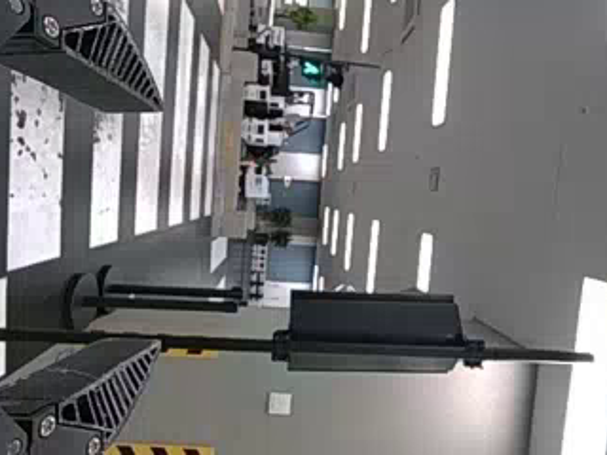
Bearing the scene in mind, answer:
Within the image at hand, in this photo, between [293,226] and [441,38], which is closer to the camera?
[441,38]

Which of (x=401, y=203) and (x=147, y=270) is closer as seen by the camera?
(x=147, y=270)

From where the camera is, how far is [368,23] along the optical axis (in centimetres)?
801.6

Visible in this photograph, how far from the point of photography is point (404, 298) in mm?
1723

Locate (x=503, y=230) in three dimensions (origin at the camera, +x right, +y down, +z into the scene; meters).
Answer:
(1.423, 0.020, 2.888)

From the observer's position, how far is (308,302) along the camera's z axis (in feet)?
5.500

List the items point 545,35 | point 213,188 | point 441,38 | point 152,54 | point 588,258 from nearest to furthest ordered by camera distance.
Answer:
point 588,258, point 545,35, point 152,54, point 441,38, point 213,188

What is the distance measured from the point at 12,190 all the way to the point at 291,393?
1.701m

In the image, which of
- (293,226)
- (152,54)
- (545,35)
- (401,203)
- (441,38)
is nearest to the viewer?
(545,35)

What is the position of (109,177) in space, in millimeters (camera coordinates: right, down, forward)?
(-1223, -317, 2592)

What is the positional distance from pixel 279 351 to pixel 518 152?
2.213m

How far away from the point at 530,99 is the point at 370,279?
4.359 meters

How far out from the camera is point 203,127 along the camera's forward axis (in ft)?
17.674

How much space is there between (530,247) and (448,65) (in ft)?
7.441

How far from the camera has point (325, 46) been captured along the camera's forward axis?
39.183 feet

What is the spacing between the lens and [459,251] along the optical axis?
3.563 meters

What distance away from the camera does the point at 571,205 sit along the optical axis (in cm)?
222.6

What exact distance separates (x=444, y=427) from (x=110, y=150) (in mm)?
2643

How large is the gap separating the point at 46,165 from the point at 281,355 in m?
1.380

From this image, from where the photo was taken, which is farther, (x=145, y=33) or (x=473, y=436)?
(x=145, y=33)

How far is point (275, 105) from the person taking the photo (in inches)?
360.53

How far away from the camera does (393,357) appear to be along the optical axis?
164.1 centimetres

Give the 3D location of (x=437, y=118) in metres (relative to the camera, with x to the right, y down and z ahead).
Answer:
(1.406, -1.150, 4.283)
